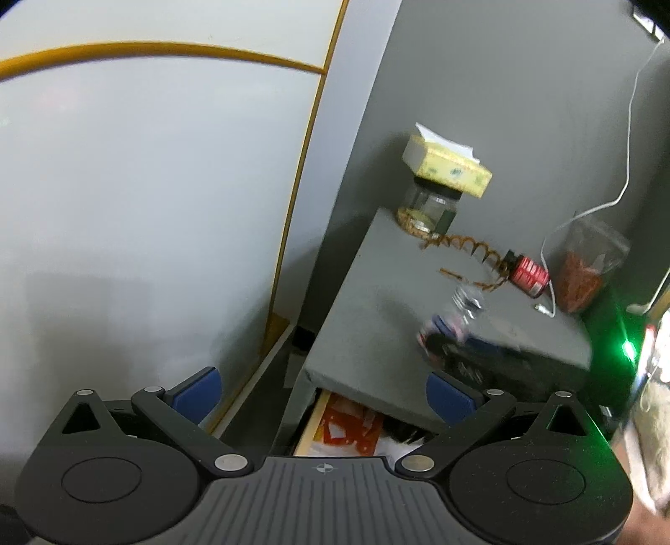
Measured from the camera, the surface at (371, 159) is 54 centimetres away.
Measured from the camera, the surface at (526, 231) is 52 centimetres away.
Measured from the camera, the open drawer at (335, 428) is 32 centimetres away.
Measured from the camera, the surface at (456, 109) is 45 centimetres away.
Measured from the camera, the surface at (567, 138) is 40 centimetres away.
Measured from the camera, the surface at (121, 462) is 5 centimetres away.
